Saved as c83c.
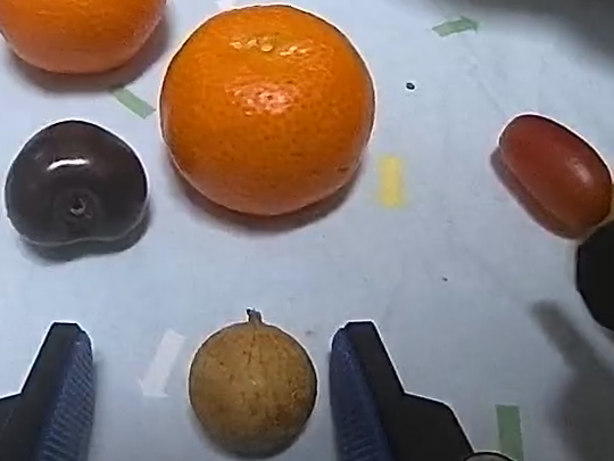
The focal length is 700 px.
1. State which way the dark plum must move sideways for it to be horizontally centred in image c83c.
Right
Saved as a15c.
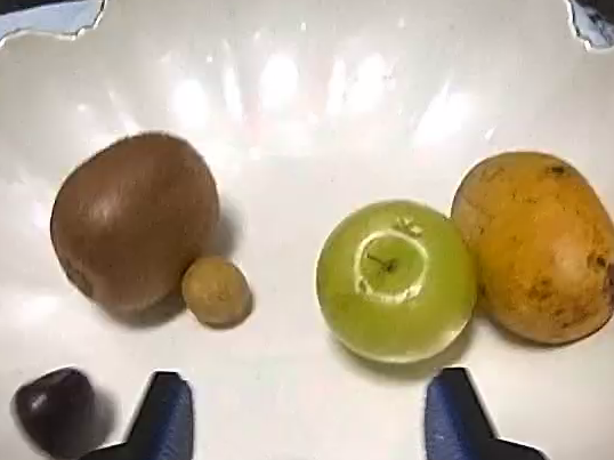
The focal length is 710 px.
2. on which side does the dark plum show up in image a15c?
Left
